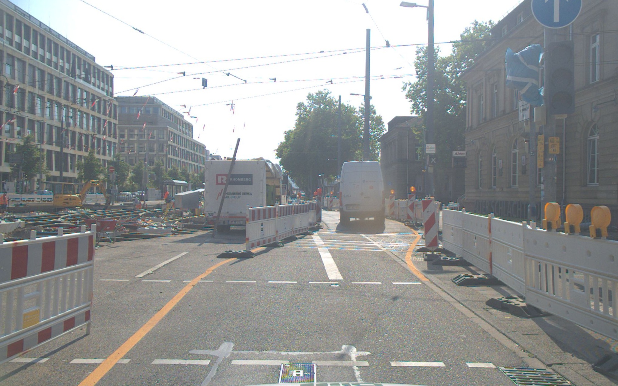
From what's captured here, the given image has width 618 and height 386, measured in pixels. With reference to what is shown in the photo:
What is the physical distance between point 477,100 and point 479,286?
108 ft

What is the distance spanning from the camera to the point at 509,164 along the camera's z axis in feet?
102

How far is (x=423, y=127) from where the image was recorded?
6529cm

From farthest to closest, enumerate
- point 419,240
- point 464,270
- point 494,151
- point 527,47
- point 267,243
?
point 494,151 → point 419,240 → point 267,243 → point 464,270 → point 527,47

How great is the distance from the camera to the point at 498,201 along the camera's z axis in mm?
31650

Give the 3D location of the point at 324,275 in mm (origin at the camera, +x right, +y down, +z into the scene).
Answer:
(194, 1450, 9237)

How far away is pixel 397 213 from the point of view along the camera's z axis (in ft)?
93.5

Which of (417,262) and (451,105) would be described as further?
(451,105)

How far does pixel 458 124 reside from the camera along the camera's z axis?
58.0 meters

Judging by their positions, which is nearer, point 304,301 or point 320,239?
point 304,301

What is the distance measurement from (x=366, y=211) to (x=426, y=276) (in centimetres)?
1236

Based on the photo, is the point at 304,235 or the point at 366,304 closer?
the point at 366,304

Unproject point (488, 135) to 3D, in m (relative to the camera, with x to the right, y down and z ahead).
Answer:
(11.66, -3.46, 34.75)

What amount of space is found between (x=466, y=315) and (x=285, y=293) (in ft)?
8.70

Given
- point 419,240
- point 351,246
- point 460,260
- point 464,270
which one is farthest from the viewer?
point 419,240

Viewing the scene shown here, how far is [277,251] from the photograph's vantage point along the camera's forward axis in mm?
12838

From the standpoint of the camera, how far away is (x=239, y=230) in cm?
2003

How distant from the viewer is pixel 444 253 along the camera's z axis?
1160 centimetres

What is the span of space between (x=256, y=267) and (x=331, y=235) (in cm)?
751

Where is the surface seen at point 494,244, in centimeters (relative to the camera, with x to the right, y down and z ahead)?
(301, 87, 865)

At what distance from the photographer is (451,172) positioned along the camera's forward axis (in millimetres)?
68324

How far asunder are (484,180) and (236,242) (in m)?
24.6

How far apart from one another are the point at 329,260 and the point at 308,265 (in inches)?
33.5
